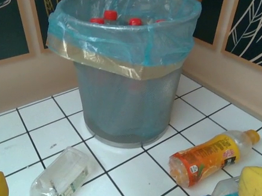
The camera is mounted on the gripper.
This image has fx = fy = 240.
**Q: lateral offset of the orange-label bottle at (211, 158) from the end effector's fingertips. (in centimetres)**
Maybe 17.2 cm to the right.

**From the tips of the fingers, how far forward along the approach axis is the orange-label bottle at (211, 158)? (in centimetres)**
Approximately 26.4 cm.

